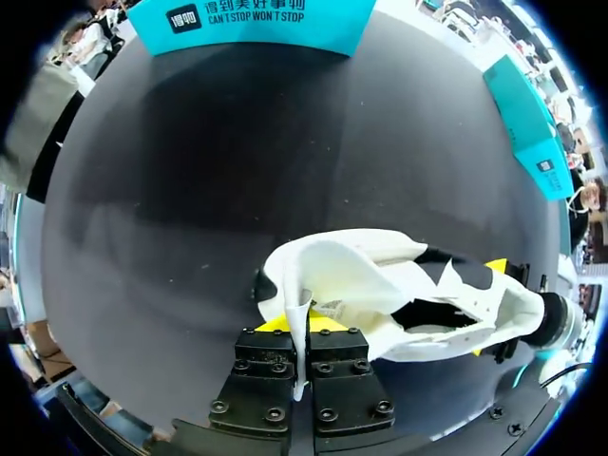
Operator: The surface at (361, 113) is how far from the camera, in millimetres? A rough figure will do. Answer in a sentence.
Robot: The surface at (361, 113) sits 197mm from the camera.
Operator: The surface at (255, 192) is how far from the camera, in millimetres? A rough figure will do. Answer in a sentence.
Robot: The surface at (255, 192) sits 182mm from the camera.
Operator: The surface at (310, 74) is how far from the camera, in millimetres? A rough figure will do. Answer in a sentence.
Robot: The surface at (310, 74) sits 196mm from the camera.
